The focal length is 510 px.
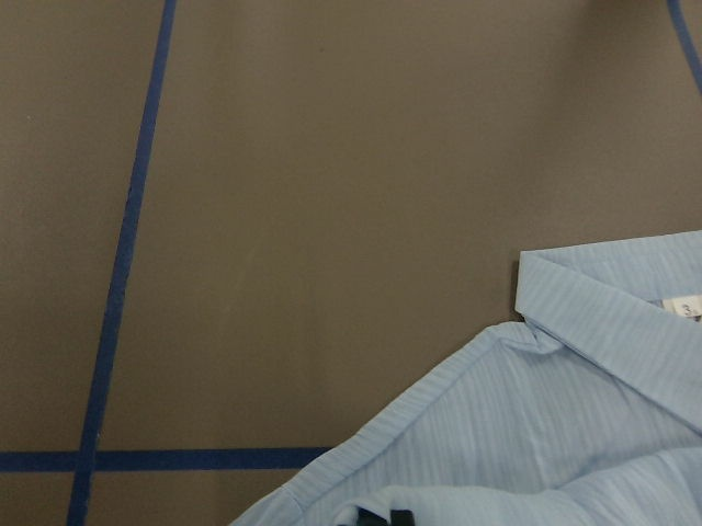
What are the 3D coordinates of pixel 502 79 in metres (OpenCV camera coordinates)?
(0.110, -0.135, 0.370)

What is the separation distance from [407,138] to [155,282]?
0.188 metres

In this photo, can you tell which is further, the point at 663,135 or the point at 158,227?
the point at 663,135

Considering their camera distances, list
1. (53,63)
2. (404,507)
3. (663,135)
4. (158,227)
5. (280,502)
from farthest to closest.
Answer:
(53,63) > (663,135) > (158,227) > (280,502) > (404,507)

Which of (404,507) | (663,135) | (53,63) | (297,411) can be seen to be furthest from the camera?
(53,63)

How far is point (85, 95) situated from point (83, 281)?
147 millimetres

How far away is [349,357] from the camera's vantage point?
0.287 meters

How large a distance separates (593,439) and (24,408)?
0.994 feet

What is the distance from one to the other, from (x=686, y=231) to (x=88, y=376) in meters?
0.367

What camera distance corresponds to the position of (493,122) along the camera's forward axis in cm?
35.4

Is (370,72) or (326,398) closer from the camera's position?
(326,398)

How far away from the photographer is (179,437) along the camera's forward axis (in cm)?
27.0

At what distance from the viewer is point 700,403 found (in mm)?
269

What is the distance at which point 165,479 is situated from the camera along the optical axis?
10.31 inches

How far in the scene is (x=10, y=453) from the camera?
26.7 centimetres

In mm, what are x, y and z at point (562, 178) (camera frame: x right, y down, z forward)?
(138, -58, 335)

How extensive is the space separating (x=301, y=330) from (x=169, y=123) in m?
0.178

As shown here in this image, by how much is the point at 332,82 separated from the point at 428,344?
7.98 inches

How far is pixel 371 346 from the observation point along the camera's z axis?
28.9 cm

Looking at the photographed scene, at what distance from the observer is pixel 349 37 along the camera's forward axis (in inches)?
15.26

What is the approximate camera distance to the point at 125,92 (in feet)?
1.201

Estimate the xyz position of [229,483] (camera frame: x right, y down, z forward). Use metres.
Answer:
(-0.062, 0.112, 0.261)
